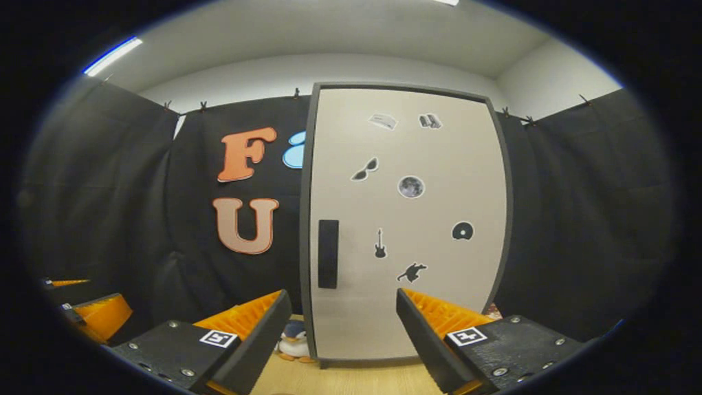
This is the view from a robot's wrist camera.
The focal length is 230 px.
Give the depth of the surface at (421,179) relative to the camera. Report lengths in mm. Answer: 391
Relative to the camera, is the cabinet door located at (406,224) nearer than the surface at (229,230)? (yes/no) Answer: yes
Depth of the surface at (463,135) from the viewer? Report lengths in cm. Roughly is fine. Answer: 40
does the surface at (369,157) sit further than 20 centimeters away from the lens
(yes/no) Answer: yes
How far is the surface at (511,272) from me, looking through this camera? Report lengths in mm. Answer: 900
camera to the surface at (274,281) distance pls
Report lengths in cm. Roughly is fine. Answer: 87
